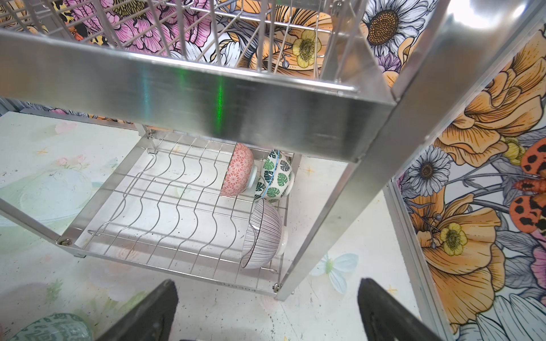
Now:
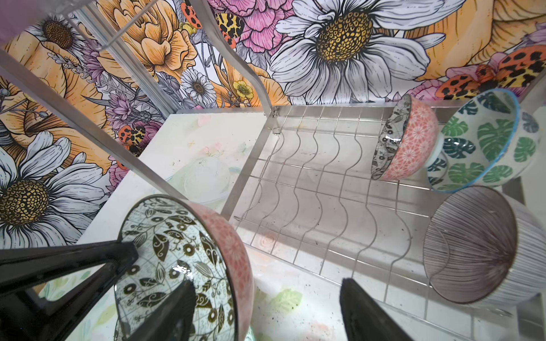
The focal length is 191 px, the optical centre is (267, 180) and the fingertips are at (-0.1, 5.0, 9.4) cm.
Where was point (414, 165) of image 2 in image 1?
[238, 186]
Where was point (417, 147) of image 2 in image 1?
[237, 174]
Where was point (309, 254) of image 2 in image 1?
[161, 256]
